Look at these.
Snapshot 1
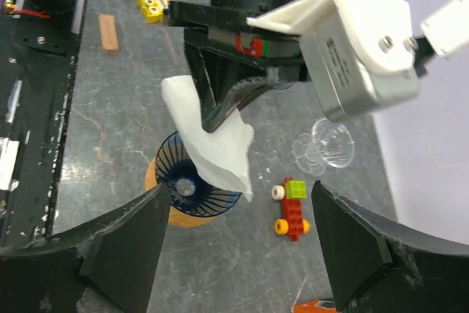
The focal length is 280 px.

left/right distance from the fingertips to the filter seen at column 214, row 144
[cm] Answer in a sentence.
Measured left/right from the fingertips, the filter seen at column 214, row 144 sits 2.3 centimeters to the left.
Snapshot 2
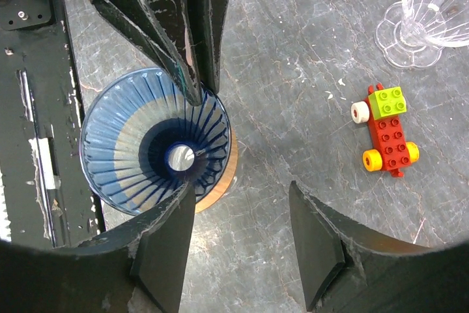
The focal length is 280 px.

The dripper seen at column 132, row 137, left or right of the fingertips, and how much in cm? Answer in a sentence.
For the fingers to line up with the dripper seen at column 132, row 137, the hand should shift 7.7 centimeters to the left.
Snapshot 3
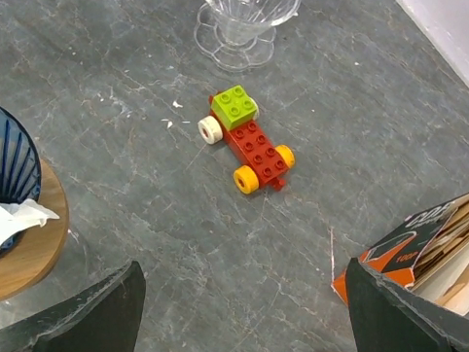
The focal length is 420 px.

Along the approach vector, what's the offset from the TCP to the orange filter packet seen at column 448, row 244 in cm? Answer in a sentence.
The approach depth from the fingertips to the orange filter packet seen at column 448, row 244 is about 12.0 centimeters.
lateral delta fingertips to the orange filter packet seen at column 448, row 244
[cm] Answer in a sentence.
Compared with the fingertips, the orange filter packet seen at column 448, row 244 sits off to the side by 16.2 centimeters to the right.
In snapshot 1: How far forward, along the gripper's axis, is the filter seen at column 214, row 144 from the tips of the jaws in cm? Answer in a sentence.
The along-axis distance from the fingertips to the filter seen at column 214, row 144 works out to 8.3 centimeters.
